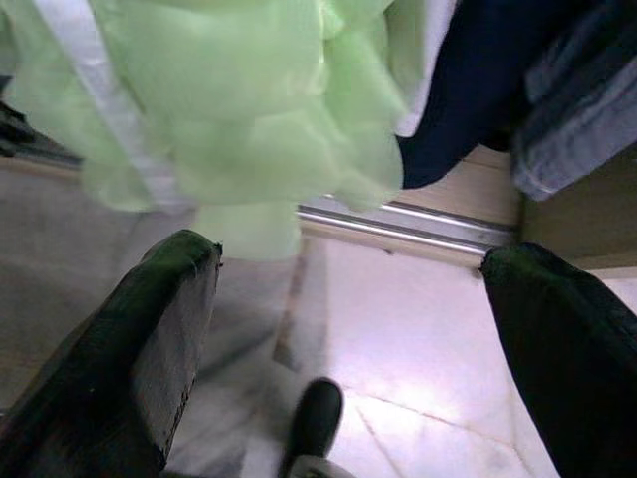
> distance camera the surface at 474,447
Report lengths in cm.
63.5
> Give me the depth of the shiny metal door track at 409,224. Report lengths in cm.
60.6
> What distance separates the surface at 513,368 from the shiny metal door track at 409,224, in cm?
52.8
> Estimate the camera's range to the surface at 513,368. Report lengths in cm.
8.9
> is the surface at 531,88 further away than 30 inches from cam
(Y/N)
N
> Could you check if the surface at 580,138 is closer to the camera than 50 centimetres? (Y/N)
Y
